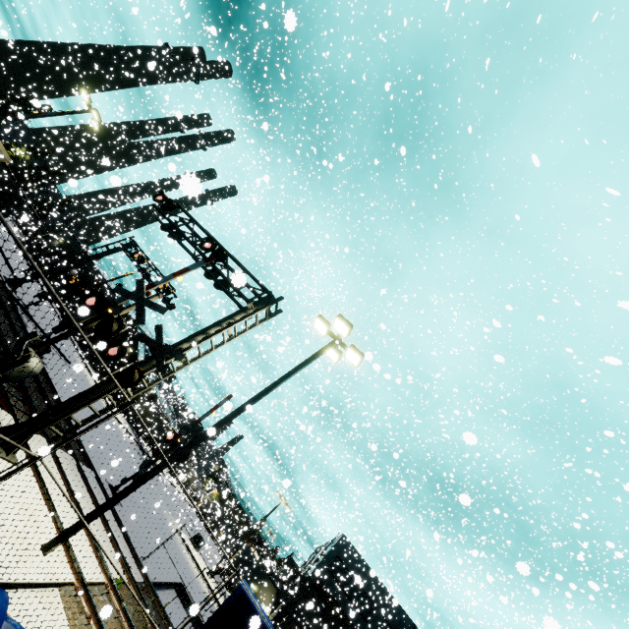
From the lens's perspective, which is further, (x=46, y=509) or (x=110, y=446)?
(x=110, y=446)

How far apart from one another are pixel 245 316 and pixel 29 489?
7387 millimetres

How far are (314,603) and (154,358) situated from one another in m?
44.1

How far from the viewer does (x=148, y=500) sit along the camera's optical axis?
26859 millimetres

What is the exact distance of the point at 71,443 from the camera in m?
14.7

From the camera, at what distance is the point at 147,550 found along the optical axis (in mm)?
15758

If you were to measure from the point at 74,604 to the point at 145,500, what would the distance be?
21636 mm

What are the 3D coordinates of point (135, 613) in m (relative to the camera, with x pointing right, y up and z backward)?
(-5.78, -9.65, -10.14)

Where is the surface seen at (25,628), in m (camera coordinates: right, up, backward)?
(-4.79, -5.19, -5.20)

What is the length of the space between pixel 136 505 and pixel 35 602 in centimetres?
1541

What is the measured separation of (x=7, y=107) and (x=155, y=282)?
10228 cm

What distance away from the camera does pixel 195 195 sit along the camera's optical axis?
2.17 m

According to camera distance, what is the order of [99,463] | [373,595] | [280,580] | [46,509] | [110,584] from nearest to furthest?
[46,509] < [110,584] < [99,463] < [373,595] < [280,580]

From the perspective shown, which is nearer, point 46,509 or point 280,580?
point 46,509

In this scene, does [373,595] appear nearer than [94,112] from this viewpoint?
No

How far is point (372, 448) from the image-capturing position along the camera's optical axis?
28.2ft

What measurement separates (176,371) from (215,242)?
603cm

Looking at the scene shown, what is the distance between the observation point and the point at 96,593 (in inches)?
339

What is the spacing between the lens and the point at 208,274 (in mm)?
13555

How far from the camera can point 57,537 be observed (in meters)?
7.30

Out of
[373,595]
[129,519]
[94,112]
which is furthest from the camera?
[373,595]

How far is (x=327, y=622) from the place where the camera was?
122ft

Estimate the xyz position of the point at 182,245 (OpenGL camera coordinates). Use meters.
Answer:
(-6.08, 3.19, -14.47)
